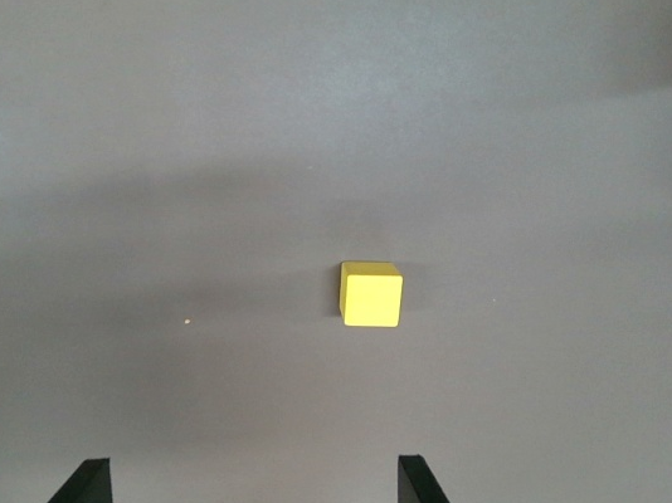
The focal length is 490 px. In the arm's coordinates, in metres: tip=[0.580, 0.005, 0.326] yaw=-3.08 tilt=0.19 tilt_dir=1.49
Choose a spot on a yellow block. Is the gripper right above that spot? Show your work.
Yellow block: pixel (369, 283)
Where the gripper would land: (281, 250)
Gap right in the image ~ 0.080 m
Gap up in the image ~ -0.021 m
Image right, in the arm's axes = (cos(yaw), sin(yaw)) = (cos(-3.08), sin(-3.08)) = (-0.998, -0.062)
Image up, in the arm's axes = (-sin(yaw), cos(yaw)) = (0.062, -0.998)
Move = gap right * image right + gap up * image up = 0.080 * (-0.998, -0.062) + (-0.021) * (0.062, -0.998) = (-0.081, 0.016) m
Goal = tip + move = (0.580, 0.005) + (-0.081, 0.016) = (0.499, 0.021) m
Length of the move = sqrt((-0.081)**2 + 0.016**2) = 0.083 m
Lined up (within 0.02 m)? 0.083 >= 0.02, so no
